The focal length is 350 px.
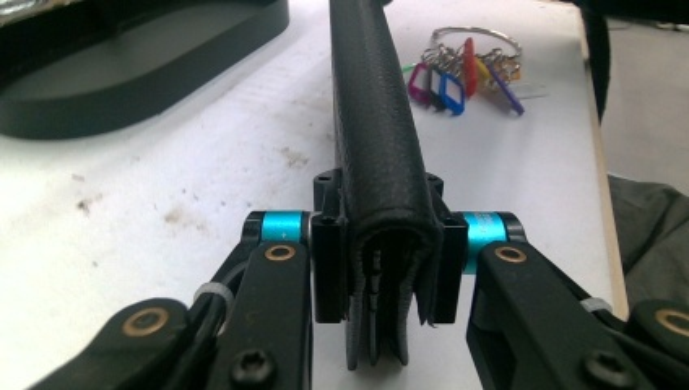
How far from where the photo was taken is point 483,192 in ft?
0.659

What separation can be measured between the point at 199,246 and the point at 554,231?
0.181m

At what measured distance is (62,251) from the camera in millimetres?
167

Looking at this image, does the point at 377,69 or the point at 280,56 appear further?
the point at 280,56

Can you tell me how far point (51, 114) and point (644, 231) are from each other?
443 mm

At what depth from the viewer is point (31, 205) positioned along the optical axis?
0.612ft

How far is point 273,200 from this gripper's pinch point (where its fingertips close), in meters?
0.093

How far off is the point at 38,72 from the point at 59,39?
0.038 m

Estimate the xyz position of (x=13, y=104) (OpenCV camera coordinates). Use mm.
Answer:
(-192, -52, 203)

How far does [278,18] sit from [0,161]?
24.3cm

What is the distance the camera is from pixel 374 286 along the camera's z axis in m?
0.081

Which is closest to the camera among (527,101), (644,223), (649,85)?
(527,101)

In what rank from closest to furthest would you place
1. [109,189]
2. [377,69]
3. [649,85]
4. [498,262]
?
[498,262] < [377,69] < [109,189] < [649,85]

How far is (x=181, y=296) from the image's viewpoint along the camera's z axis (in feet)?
0.500

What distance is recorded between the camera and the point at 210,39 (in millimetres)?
267

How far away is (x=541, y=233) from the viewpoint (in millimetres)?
181

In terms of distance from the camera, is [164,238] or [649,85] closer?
[164,238]

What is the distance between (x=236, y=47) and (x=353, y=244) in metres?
0.276

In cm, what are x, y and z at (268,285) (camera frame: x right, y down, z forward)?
(-1.4, 1.6, 6.4)

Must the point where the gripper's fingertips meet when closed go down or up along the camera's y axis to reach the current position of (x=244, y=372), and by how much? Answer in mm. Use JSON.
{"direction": "down", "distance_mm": 16}

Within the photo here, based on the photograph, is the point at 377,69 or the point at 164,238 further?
the point at 164,238

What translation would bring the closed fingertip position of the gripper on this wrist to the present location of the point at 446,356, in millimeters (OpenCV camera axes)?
(30, 56, 24)

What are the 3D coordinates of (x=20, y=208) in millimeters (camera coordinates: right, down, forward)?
(-171, 7, 185)

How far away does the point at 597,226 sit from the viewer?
7.32 inches

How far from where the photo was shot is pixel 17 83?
27.0 cm

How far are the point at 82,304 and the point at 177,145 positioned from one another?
0.109 metres

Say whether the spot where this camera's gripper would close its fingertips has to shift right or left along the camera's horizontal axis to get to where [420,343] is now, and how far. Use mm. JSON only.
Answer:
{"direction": "right", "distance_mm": 21}
